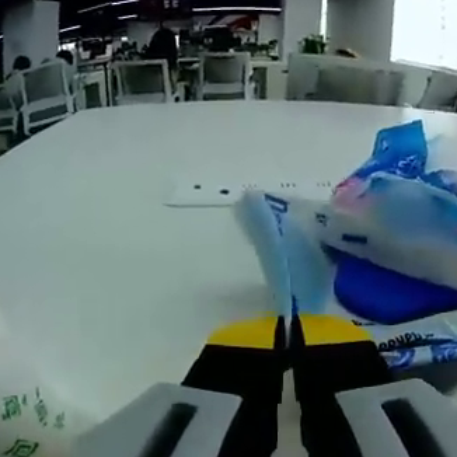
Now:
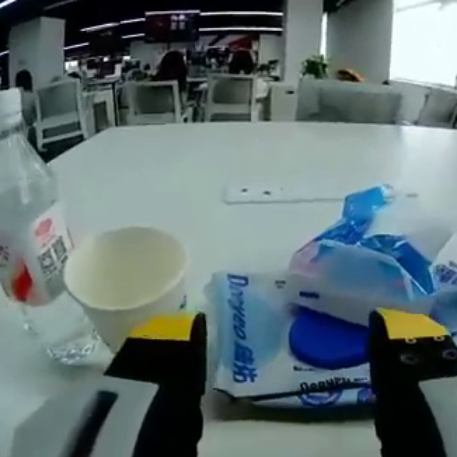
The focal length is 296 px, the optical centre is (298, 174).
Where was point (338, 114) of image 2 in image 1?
[337, 93]
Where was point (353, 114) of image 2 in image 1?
[353, 94]
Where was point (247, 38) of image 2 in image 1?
[246, 18]
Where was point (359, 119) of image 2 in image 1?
[359, 100]
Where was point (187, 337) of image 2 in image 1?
on the gripper
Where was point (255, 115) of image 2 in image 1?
[250, 94]
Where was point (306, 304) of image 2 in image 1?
moved
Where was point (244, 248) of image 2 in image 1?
[177, 275]
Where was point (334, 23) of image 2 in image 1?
[334, 3]
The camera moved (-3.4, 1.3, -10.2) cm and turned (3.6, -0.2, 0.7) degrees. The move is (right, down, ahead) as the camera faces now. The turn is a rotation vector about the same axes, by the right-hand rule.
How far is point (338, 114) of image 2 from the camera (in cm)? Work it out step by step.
Match in image 1: (337, 93)
Lens distortion: small
With the camera's turn undone = (337, 93) rotated by (-3.6, 0.2, -0.7) degrees = (337, 112)
Disparity in y = 112 - 114 = -2 px, too small to triangulate
Depth by eye ~ 113.6 cm
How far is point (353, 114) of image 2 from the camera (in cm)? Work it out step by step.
Match in image 1: (353, 94)
Lens distortion: small
With the camera's turn undone = (353, 94) rotated by (-3.6, 0.2, -0.7) degrees = (352, 113)
Disparity in x = 352 - 353 = -1 px, too small to triangulate
Depth by eye ~ 114.8 cm
